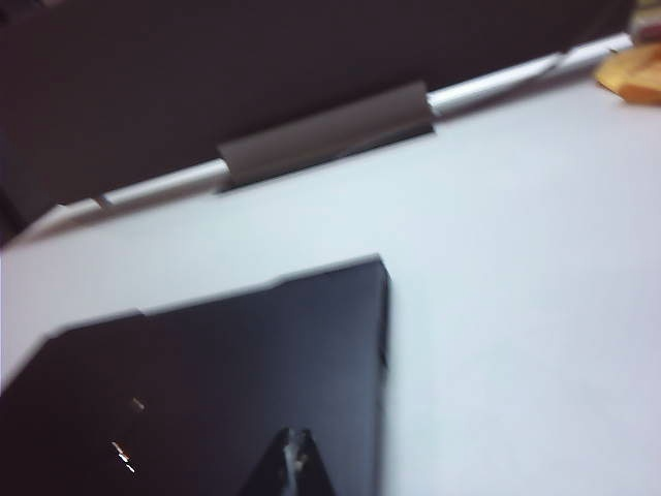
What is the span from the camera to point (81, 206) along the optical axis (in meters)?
1.032

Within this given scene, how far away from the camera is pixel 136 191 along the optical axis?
0.978 meters

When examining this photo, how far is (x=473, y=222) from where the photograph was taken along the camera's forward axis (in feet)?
1.434

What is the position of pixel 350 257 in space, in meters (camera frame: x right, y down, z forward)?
(0.014, 0.011, 0.460)

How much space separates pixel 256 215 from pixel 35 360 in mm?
301

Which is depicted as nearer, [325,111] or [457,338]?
[457,338]

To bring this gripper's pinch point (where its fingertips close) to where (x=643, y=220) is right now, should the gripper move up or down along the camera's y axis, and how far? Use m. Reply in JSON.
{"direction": "up", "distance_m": 0.057}

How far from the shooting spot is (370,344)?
31.0 centimetres

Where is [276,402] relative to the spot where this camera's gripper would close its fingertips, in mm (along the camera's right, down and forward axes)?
(-29, 61, 201)

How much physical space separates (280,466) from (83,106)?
906mm

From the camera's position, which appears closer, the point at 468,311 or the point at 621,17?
the point at 468,311

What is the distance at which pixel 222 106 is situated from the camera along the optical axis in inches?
31.58

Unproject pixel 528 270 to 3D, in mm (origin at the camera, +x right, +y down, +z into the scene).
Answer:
(145, 18, 356)

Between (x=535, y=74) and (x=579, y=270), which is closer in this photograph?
(x=579, y=270)

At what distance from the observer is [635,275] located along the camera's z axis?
1.034 feet

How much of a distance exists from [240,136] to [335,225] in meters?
0.383

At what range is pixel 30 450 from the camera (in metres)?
0.341

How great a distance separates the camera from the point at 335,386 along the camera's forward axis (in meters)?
0.290

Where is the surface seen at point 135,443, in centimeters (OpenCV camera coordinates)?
(-13.2, 12.9, 31.0)

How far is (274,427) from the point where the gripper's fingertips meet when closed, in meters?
0.199

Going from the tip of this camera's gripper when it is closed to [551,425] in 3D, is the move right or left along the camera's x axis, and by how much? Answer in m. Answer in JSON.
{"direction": "right", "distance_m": 0.121}

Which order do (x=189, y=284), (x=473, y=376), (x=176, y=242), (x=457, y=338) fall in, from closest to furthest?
1. (x=473, y=376)
2. (x=457, y=338)
3. (x=189, y=284)
4. (x=176, y=242)

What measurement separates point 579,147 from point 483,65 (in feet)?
0.958

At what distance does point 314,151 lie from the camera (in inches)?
31.36

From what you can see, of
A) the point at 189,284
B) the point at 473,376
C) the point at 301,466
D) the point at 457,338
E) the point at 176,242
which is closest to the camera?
the point at 301,466

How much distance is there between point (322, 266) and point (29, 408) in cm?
27.6

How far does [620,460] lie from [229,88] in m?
0.737
